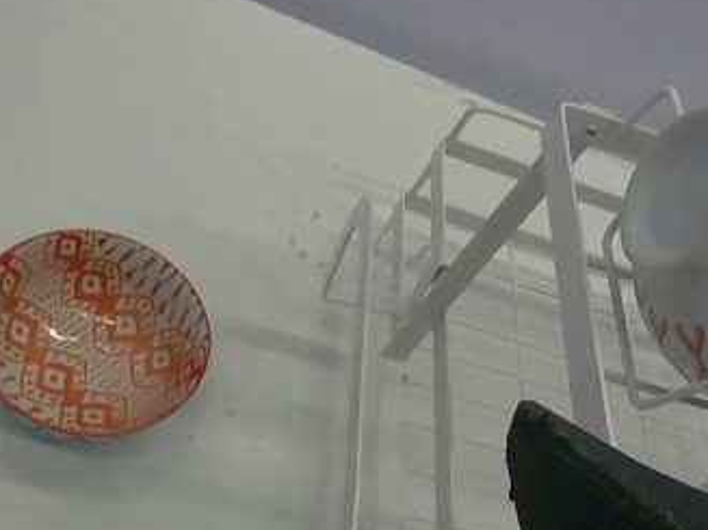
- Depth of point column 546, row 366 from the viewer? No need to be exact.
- Approx. 58 centimetres.
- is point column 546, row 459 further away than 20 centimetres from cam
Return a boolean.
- False
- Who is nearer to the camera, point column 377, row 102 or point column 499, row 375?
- Point column 499, row 375.
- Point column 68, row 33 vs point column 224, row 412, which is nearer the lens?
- Point column 224, row 412.
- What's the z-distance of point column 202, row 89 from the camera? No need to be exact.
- Approx. 61 centimetres.
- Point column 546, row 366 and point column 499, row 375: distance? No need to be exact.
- Approx. 4 centimetres.
